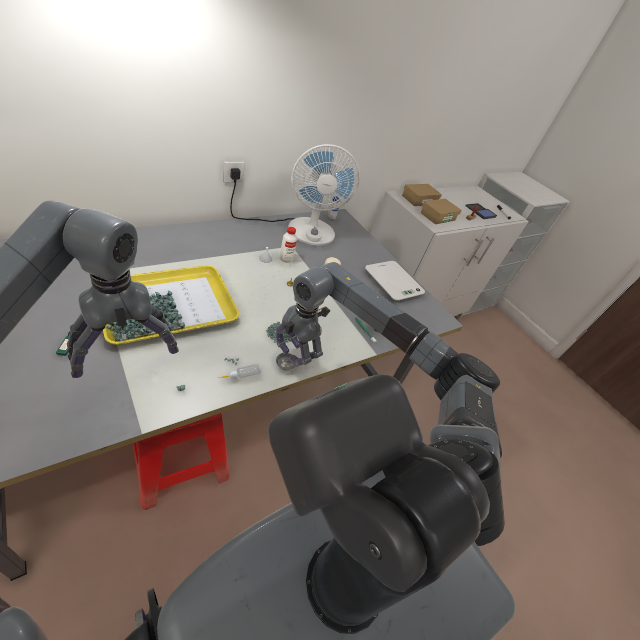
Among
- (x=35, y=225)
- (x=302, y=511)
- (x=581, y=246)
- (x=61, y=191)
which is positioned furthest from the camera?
(x=581, y=246)

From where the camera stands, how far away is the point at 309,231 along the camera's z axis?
1.64m

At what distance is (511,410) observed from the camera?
222.2 centimetres

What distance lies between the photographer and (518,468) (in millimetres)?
1952

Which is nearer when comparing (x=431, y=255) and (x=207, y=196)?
(x=207, y=196)

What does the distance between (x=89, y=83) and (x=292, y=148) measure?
28.99 inches

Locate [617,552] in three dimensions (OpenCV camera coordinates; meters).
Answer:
(1.355, 1.059, 1.749)

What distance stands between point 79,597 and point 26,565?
21.1 centimetres

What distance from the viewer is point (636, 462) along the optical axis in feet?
7.06

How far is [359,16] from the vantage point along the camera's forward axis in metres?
1.37

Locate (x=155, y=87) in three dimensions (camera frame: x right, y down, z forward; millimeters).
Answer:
(-520, -735, 1213)

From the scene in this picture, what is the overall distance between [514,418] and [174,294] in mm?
1946

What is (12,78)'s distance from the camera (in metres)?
1.04

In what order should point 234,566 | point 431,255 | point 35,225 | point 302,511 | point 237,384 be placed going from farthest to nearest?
point 431,255
point 237,384
point 35,225
point 234,566
point 302,511

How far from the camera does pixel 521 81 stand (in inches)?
78.53

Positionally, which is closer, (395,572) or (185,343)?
(395,572)

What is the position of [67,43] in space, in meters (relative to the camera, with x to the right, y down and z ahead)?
(-0.686, -0.751, 1.043)

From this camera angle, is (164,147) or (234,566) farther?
(164,147)

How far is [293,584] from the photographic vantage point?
1.061 ft

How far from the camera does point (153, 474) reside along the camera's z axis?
1330mm

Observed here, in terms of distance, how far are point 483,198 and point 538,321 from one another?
101.9 centimetres

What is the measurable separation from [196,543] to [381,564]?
58.20 inches

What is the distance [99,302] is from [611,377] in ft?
9.28
